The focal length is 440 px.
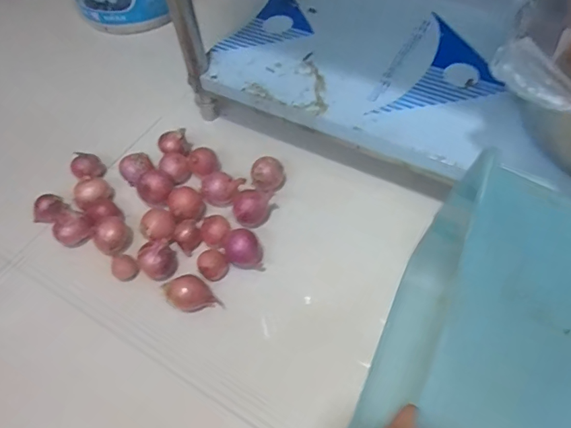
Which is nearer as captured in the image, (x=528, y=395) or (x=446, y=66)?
(x=528, y=395)

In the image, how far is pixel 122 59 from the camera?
3.627 ft

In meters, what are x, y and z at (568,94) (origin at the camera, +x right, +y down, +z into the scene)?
(0.289, -0.122, 0.445)

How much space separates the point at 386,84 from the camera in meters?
0.70

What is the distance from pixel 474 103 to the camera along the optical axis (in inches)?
25.51

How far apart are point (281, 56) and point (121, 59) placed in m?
0.55

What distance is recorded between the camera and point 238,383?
0.59 meters

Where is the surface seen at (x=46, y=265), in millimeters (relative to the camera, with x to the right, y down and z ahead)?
(-373, 80, 677)

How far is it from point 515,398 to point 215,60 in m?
0.65

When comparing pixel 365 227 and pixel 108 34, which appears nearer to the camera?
pixel 365 227

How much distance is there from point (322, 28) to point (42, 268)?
62.6cm

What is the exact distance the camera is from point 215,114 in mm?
831

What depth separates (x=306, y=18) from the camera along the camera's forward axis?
2.693ft

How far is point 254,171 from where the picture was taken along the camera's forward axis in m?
0.70

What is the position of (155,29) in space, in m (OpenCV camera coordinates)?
(-0.326, -0.463, 1.089)

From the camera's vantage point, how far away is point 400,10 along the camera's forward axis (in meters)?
0.80

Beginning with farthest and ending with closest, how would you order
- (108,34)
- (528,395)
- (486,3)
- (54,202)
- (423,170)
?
(108,34) → (486,3) → (54,202) → (423,170) → (528,395)

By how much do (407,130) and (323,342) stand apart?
1.088 feet

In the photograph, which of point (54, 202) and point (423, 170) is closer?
point (423, 170)

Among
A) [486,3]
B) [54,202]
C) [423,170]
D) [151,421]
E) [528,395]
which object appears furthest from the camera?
[486,3]

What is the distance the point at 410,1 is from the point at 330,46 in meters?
0.19

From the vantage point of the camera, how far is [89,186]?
2.310ft

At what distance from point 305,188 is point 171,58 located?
715 mm
